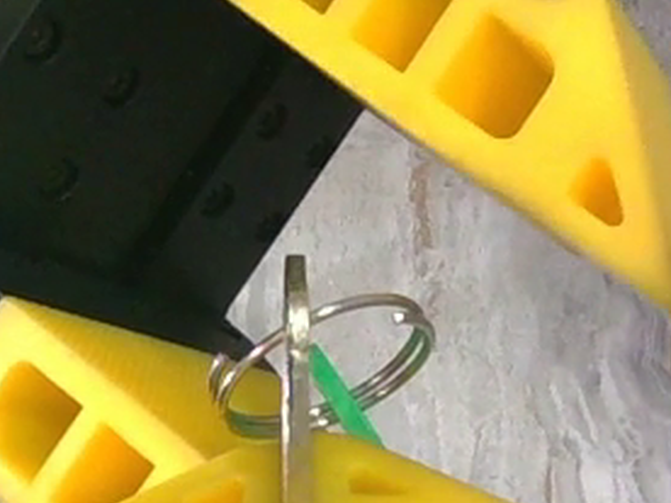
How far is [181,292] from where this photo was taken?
159 millimetres

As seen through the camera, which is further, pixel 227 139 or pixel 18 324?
pixel 227 139

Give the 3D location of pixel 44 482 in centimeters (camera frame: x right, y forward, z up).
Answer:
(-3.3, 10.8, -2.6)

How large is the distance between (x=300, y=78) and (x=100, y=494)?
7.3 cm

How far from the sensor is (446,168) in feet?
1.70

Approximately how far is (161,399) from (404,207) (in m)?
0.41

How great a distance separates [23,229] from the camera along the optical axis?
13.4cm

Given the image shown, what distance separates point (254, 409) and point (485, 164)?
4.6 centimetres

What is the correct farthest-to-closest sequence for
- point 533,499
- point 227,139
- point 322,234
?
1. point 322,234
2. point 533,499
3. point 227,139

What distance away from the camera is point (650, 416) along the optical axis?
440 mm

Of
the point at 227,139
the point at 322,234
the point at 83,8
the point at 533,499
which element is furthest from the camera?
the point at 322,234

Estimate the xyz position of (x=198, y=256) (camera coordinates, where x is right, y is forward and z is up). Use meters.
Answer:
(-0.023, 0.158, -0.001)

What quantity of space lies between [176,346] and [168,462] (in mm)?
35

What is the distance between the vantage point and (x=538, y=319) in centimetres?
47.2

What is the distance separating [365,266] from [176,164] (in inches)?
14.34

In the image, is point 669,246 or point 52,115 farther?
point 52,115

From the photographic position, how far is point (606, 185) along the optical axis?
9.7 cm

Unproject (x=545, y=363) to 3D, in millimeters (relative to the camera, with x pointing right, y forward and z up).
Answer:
(98, 463, -51)

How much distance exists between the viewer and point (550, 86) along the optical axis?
9.7cm

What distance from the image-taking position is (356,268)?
512mm

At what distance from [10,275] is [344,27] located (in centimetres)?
5.5

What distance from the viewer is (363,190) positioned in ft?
1.74

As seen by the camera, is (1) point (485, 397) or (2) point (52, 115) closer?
(2) point (52, 115)
